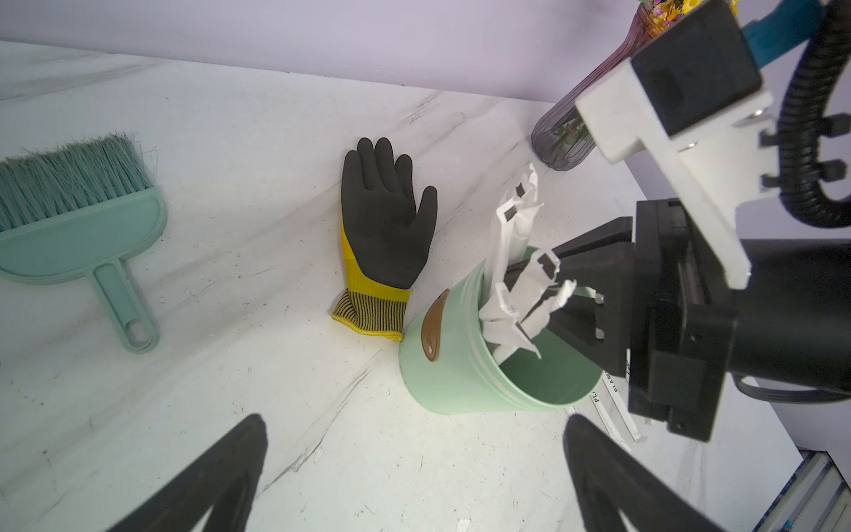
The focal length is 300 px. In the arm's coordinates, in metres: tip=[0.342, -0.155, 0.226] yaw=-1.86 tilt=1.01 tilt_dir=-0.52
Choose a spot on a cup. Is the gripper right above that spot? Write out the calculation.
Cup: at (455, 369)
Where the gripper would land: (338, 435)
Error right in the picture: about 0.062 m
Error up in the picture: about 0.038 m
Picture right, in the arm's axes = (cos(yaw), sin(yaw)) = (cos(-1.86), sin(-1.86)) = (-0.285, -0.958)
Picture up, in the arm's axes = (-sin(yaw), cos(yaw)) = (0.958, -0.285)
Move = error right * picture right + error up * picture up = 0.062 * (-0.285, -0.958) + 0.038 * (0.958, -0.285) = (0.019, -0.070) m
Target = tip + move = (0.342, -0.155) + (0.019, -0.070) = (0.361, -0.225) m
Distance to move = sqrt(0.019^2 + (-0.070)^2) = 0.073 m
Lined up (within 0.02 m)? 0.073 >= 0.02, so no
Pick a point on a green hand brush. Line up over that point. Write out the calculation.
Green hand brush: at (78, 220)
Where the gripper would land: (338, 435)
Error right in the picture: about -0.236 m
Error up in the picture: about 0.149 m
Picture right, in the arm's axes = (cos(yaw), sin(yaw)) = (cos(-1.86), sin(-1.86)) = (-0.285, -0.958)
Picture up, in the arm's axes = (-sin(yaw), cos(yaw)) = (0.958, -0.285)
Move = error right * picture right + error up * picture up = -0.236 * (-0.285, -0.958) + 0.149 * (0.958, -0.285) = (0.210, 0.184) m
Target = tip + move = (0.342, -0.155) + (0.210, 0.184) = (0.552, 0.029) m
Distance to move = sqrt(0.210^2 + 0.184^2) = 0.279 m
Already lined up (within 0.02 m)? 0.279 >= 0.02, so no
